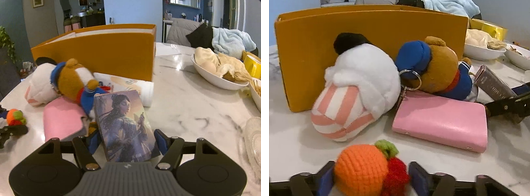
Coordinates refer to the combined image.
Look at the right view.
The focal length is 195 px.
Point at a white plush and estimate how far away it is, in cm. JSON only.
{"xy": [358, 90], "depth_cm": 16.5}
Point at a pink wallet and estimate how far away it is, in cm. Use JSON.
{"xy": [441, 122], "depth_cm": 18.0}
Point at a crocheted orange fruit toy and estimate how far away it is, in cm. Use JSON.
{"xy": [363, 174], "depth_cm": 11.7}
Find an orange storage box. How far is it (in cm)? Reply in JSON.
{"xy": [310, 46], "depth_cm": 18.6}
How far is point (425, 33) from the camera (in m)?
0.234
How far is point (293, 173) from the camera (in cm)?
15.1
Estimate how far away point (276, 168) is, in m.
0.153
